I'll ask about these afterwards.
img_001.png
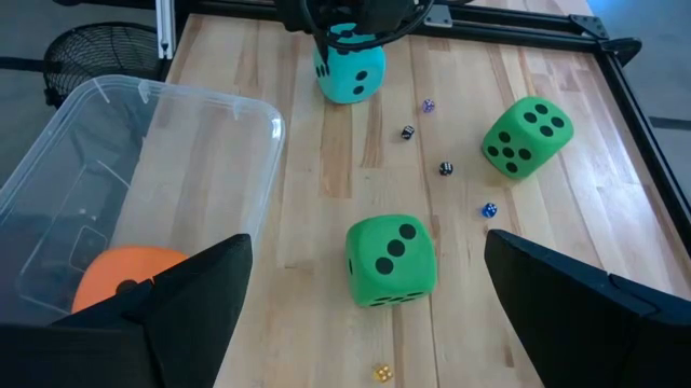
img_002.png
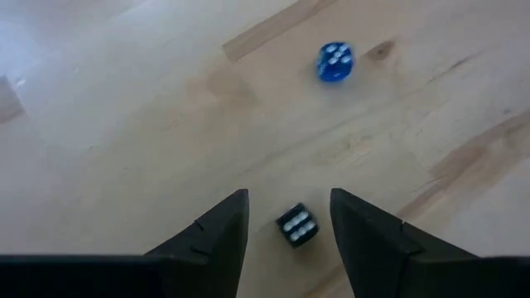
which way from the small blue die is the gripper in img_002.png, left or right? left
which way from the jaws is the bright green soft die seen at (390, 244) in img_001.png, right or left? right
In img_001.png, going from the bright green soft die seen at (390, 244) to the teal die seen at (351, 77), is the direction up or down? up
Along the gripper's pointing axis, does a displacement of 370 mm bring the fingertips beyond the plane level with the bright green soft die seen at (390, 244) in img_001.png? Yes.
